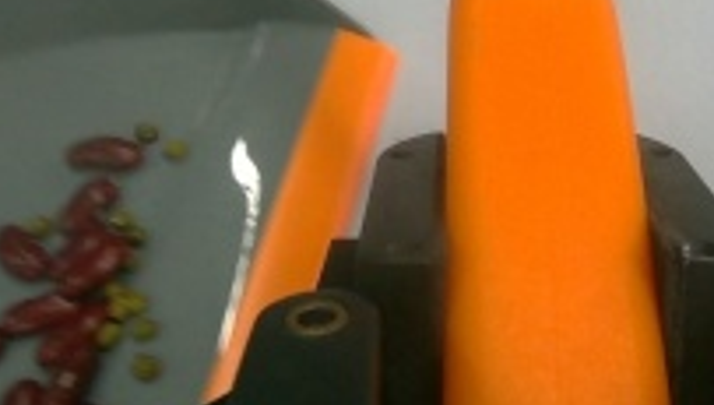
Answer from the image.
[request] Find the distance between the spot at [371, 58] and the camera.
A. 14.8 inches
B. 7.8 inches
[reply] B
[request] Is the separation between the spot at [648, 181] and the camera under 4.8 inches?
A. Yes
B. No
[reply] A
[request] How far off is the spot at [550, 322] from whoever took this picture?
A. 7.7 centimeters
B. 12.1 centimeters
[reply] A
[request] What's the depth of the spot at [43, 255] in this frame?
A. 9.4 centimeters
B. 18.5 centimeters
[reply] B
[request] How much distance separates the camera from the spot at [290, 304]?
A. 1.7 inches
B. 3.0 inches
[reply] B
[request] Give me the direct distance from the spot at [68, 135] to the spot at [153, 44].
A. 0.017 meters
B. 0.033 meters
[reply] B
